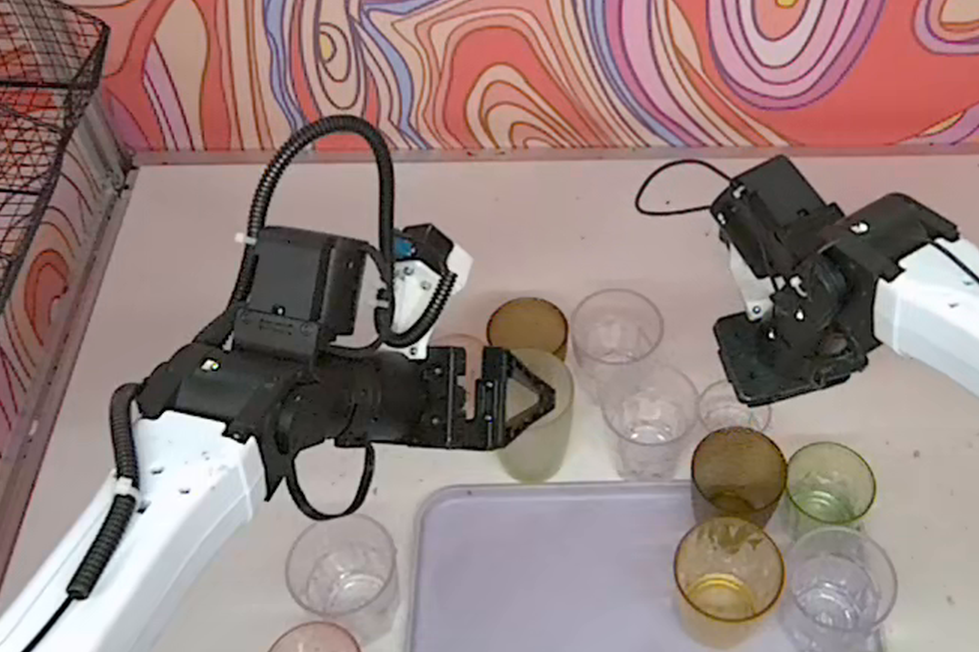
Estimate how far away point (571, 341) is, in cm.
99.0
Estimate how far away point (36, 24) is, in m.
0.864
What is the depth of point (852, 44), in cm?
117.0
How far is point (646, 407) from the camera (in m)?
0.995
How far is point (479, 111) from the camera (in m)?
1.229
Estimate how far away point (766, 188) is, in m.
0.717
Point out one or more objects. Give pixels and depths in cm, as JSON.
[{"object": "yellow smooth cup", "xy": [727, 573], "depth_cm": 91.6}]
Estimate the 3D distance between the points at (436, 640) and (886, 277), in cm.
49.4
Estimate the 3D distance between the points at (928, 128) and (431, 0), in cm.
57.5
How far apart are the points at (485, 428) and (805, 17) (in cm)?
63.7
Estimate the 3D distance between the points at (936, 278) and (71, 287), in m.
0.942
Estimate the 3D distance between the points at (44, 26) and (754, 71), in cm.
69.3
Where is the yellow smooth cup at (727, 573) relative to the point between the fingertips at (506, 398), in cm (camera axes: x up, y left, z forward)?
-15.9, -17.5, 11.3
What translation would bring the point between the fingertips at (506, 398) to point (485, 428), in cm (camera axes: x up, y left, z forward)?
-0.6, 0.5, -10.3
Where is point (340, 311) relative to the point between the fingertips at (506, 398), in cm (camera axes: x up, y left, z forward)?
7.0, 8.8, -14.7
